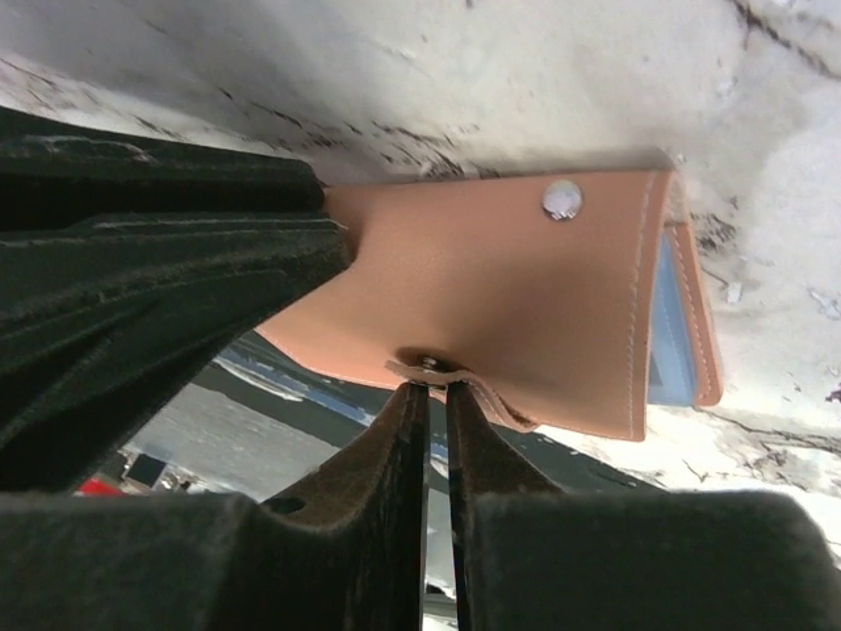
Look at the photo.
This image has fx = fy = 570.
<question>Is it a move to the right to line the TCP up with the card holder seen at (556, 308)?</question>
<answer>Yes.</answer>
